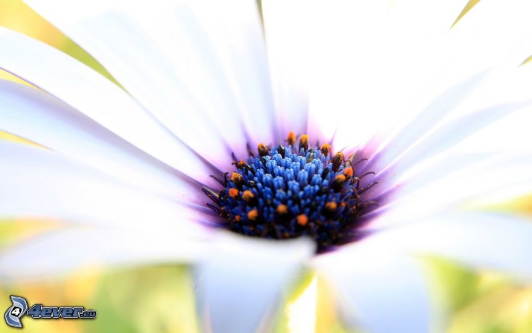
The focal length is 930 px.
Q: Guess the length of the flower disc florets. Answer in mm.
A: 13 mm
Q: Tell me the distance between the white daisy petal at (x=444, y=143) and the flower disc florets at (x=293, y=194). Answer in mm.
A: 12 mm
Q: How far does the camera sit from the flower disc florets?
(1) 34 mm
(2) 151 mm
(3) 72 mm
A: (3)
Q: the depth at the white daisy petal at (x=444, y=143)?
(1) 68 mm
(2) 100 mm
A: (1)
